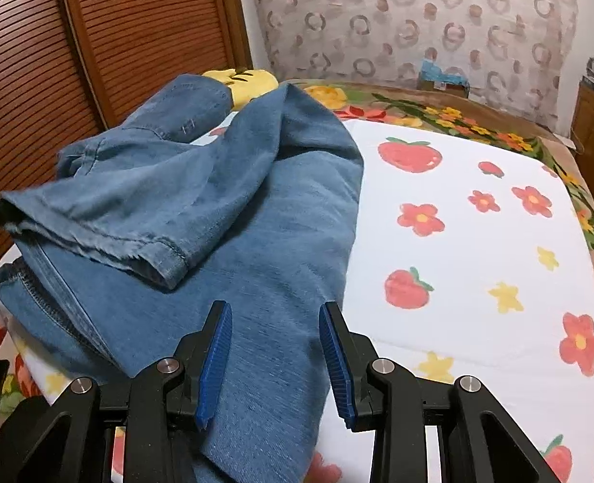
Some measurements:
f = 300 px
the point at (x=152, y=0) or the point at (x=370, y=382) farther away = the point at (x=152, y=0)
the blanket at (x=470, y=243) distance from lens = 23.5 centimetres
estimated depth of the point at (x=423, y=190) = 28.7 centimetres
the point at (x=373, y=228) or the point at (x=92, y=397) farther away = the point at (x=373, y=228)
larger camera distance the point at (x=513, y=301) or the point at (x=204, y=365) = the point at (x=513, y=301)
